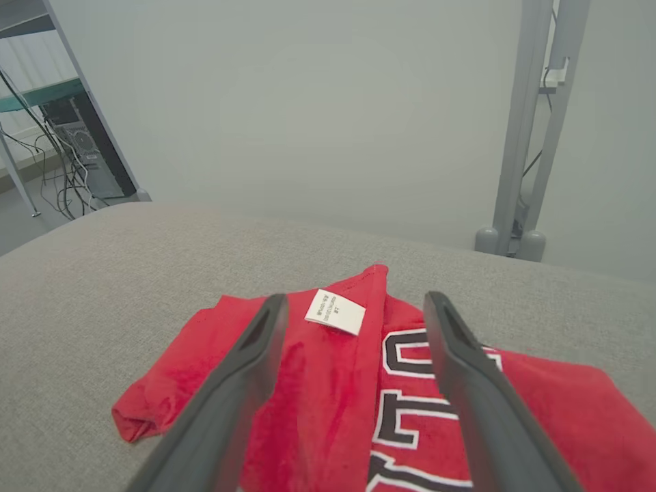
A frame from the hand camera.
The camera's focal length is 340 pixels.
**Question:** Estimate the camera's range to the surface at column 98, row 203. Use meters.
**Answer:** 1.617 m.

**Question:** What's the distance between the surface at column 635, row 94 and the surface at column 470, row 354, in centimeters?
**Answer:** 53.0 cm.

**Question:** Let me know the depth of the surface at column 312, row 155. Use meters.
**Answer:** 0.690 m.

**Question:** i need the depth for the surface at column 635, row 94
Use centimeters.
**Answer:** 40.4 cm.

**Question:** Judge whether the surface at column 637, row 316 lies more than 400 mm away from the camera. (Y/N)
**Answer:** N.

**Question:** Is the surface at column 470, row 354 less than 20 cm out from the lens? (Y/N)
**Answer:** Y.

